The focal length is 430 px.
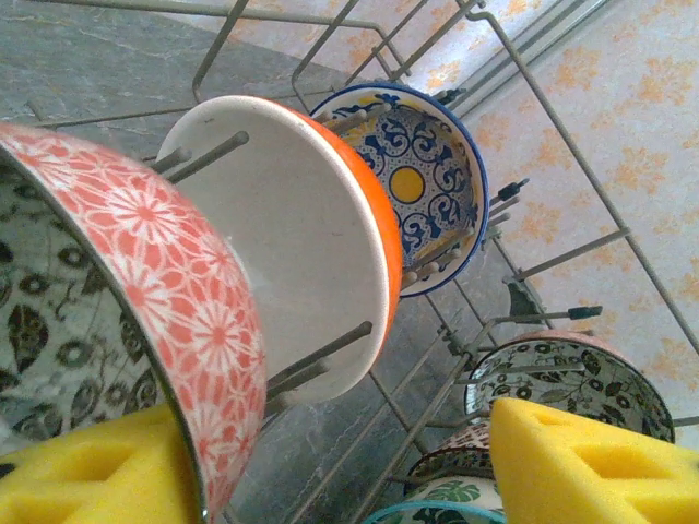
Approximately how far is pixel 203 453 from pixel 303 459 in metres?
0.196

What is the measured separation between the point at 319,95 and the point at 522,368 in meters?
0.302

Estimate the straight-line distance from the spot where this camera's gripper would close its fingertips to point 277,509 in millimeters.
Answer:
164

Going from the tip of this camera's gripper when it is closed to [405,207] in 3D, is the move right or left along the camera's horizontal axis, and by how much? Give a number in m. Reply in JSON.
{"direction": "right", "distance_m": 0.032}

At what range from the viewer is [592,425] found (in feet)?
0.251

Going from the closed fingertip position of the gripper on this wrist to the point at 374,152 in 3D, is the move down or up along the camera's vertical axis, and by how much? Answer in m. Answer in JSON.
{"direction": "up", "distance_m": 0.100}

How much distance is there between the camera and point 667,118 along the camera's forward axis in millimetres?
458

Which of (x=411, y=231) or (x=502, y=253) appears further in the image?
(x=502, y=253)

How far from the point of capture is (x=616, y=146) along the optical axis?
1.619 feet

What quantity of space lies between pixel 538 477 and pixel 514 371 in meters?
0.223

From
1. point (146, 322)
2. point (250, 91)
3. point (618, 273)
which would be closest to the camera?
point (146, 322)

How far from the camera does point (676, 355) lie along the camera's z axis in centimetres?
47.4

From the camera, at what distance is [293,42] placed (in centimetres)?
39.8

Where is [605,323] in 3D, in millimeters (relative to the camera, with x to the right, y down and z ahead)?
(309, 80, 520)

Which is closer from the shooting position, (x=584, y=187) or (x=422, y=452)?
(x=422, y=452)

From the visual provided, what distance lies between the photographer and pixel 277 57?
394 millimetres

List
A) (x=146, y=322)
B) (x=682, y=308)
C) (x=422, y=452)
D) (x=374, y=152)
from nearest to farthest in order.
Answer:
(x=146, y=322)
(x=374, y=152)
(x=422, y=452)
(x=682, y=308)

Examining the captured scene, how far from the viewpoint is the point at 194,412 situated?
2.51 inches

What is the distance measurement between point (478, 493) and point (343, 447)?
0.108 m

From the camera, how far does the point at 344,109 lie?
23.9 centimetres

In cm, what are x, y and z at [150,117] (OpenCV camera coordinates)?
(-13.2, -9.1, 27.4)

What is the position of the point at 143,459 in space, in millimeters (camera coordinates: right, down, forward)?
(-33, 31, 66)

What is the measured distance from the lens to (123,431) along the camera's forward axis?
0.243 ft

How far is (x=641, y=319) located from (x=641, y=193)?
0.477ft

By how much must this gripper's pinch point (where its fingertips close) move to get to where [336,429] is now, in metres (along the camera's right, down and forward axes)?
(-0.011, 0.071, 0.171)

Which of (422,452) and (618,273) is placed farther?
(618,273)

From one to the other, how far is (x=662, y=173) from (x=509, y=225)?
18.2cm
